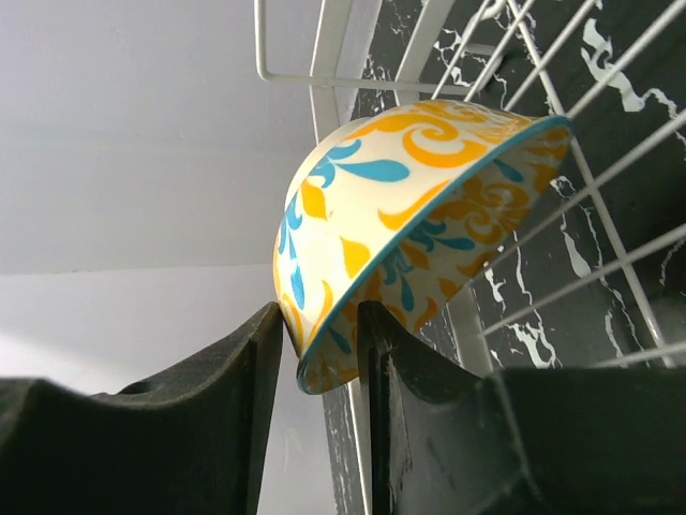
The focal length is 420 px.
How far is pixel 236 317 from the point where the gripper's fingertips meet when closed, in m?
0.83

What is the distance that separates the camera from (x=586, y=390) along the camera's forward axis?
33 millimetres

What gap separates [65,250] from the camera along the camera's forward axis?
2.714ft

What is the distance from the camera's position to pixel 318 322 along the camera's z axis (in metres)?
0.11

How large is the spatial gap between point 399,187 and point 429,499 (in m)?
0.07

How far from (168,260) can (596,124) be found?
882 mm

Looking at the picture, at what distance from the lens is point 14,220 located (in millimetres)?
719

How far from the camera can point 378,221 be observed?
0.328ft

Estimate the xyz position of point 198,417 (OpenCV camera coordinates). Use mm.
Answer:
(-21, 23, 61)

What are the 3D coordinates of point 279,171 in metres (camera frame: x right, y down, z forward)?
(-0.107, -0.149, 0.697)

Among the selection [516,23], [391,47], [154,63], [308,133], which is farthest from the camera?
[308,133]

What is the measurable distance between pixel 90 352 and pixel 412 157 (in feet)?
3.07

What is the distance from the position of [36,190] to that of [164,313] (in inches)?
13.70

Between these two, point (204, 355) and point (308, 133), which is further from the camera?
point (308, 133)

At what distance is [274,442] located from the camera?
849 mm

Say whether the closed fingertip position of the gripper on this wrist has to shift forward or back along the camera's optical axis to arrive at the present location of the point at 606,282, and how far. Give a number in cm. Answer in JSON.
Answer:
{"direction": "forward", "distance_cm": 3.1}

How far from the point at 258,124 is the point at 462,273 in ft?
1.58

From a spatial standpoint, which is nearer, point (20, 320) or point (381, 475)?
point (381, 475)

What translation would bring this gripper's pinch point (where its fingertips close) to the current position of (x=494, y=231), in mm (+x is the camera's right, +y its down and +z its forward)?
(76, -30, 39)

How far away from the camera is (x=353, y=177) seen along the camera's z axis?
0.11 m

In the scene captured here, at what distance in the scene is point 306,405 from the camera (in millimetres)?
890

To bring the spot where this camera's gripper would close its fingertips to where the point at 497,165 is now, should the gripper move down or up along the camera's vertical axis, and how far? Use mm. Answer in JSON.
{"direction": "up", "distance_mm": 55}

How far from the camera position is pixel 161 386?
0.234 ft

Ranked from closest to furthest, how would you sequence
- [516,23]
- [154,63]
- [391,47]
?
[516,23]
[391,47]
[154,63]

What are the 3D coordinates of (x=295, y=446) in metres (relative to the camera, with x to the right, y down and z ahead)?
(-0.098, 0.376, 0.853)
